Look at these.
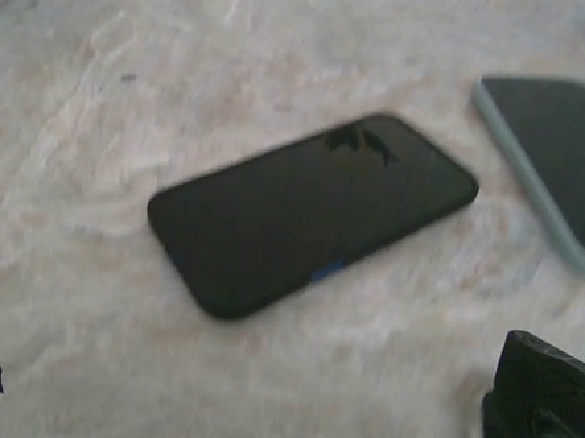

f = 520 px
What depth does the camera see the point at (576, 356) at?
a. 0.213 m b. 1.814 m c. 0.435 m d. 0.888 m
a.
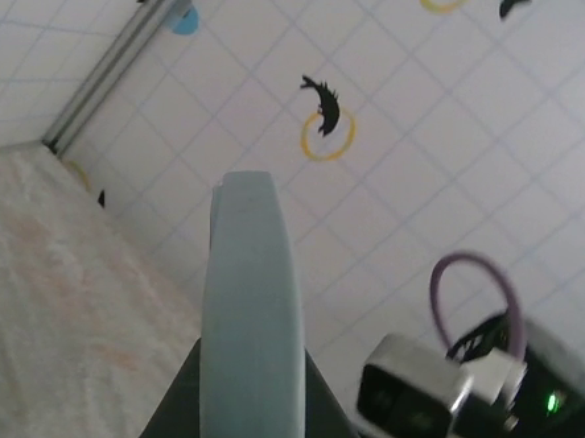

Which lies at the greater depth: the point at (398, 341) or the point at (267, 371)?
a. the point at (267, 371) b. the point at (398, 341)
b.
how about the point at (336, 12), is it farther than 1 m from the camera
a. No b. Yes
a.
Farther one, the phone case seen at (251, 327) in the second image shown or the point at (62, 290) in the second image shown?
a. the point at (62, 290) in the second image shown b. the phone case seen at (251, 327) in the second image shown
a.
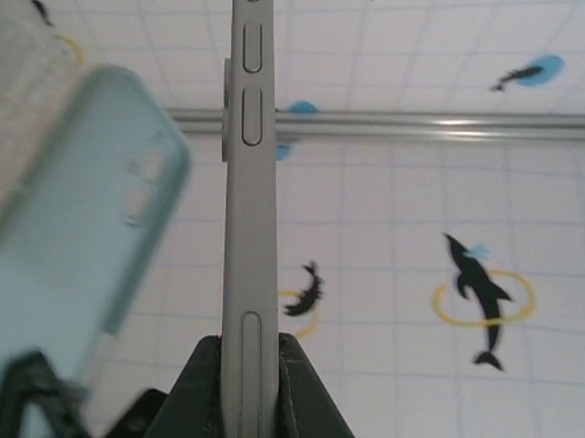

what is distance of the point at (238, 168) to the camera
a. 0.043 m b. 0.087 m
b.
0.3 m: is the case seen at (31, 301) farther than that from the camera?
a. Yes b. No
b.
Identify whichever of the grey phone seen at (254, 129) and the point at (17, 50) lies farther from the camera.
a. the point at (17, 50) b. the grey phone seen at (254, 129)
a.
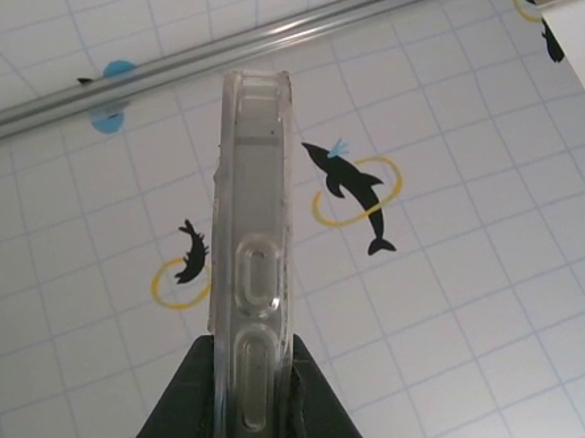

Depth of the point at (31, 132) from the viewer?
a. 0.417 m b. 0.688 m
b.
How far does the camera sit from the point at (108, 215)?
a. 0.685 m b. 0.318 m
a.
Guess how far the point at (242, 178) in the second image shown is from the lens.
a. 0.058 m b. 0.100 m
b.
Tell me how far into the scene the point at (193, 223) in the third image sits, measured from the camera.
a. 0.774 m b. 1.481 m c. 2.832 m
a.
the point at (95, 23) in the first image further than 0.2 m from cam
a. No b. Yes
b.
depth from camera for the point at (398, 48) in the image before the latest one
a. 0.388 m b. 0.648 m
b.
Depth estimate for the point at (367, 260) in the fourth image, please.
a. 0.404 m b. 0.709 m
b.
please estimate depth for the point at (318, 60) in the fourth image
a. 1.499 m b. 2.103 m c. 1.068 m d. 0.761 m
d.
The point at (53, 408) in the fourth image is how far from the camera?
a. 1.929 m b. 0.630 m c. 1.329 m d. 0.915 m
b.
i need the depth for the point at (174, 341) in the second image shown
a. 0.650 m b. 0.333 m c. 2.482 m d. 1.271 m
a.
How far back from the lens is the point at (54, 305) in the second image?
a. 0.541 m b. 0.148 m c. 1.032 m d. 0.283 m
a.
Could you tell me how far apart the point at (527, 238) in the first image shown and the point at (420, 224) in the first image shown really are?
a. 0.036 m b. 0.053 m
b.
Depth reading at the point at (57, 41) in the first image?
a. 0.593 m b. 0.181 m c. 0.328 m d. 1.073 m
c.
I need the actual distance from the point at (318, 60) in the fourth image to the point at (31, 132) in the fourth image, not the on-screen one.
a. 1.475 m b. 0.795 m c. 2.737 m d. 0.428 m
d.
